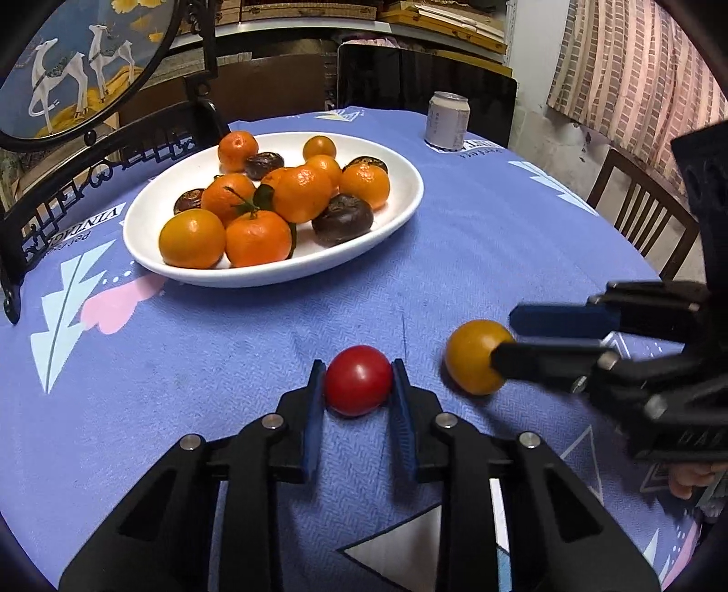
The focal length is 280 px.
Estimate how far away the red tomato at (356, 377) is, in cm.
11.7
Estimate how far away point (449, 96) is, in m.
0.328
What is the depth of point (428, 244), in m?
0.210
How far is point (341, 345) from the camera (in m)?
0.146
